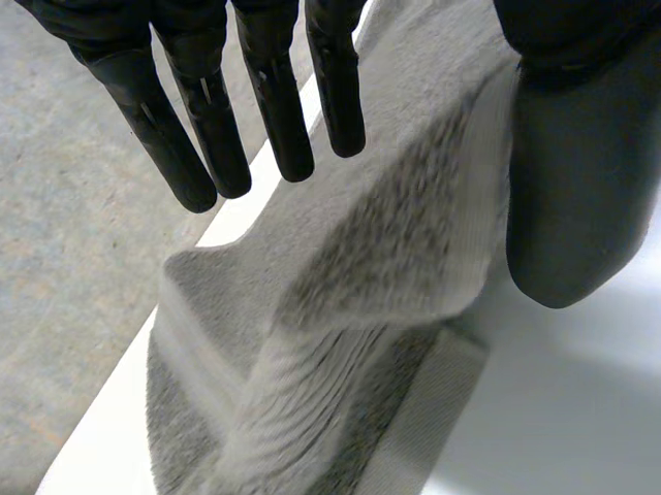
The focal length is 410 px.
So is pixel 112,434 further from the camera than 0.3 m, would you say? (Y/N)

Y.

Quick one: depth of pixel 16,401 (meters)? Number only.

0.549

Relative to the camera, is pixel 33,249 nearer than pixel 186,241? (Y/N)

Y.

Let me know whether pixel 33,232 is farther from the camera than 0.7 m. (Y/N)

N.

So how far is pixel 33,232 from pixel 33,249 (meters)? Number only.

0.023

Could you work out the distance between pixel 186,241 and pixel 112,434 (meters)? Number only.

0.306

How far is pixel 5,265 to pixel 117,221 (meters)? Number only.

0.148

